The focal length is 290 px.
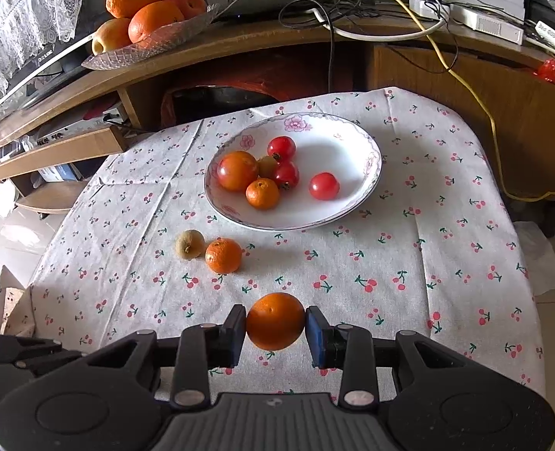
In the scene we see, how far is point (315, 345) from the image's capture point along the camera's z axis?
0.104 metres

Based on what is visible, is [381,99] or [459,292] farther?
[381,99]

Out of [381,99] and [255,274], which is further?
[381,99]

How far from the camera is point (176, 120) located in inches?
19.20

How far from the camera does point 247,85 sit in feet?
1.393

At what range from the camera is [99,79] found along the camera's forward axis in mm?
381

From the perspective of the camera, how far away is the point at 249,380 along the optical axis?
0.194m

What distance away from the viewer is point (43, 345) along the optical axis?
0.148 metres

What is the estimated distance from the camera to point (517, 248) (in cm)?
20.4

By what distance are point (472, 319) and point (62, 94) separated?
0.753 metres

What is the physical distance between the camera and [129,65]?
1.206 feet

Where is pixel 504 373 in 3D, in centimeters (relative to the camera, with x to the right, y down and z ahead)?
(17.6, 10.9, 14.8)

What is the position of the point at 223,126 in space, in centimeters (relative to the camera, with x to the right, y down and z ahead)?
(-8.1, -15.2, 41.9)

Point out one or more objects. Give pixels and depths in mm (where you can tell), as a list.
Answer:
- cherry-print tablecloth (349,255): 246 mm
- wooden TV stand (232,45): 336 mm
- glass fruit dish (179,30)
- floral plate (364,192): 244 mm
- lace cloth (19,18)

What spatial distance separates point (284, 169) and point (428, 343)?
0.234 meters

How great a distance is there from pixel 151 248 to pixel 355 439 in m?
0.297

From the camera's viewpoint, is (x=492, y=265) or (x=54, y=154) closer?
(x=492, y=265)

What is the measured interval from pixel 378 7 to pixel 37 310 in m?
0.752
